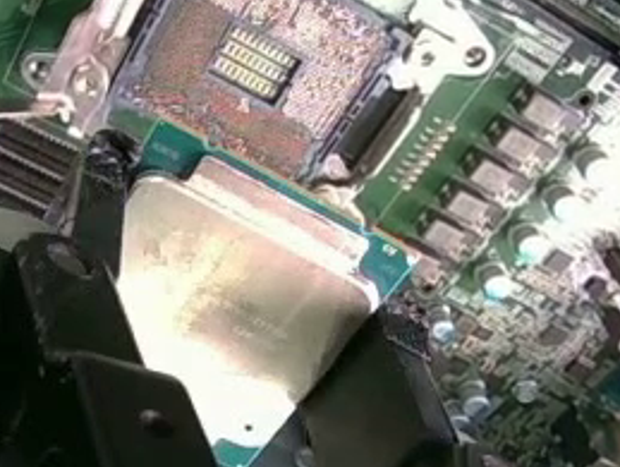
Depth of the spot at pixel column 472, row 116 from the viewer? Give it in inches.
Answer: Roughly 10.2 inches
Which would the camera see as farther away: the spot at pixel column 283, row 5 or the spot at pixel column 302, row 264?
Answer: The spot at pixel column 283, row 5
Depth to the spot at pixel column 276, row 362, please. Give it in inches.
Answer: Roughly 6.1 inches
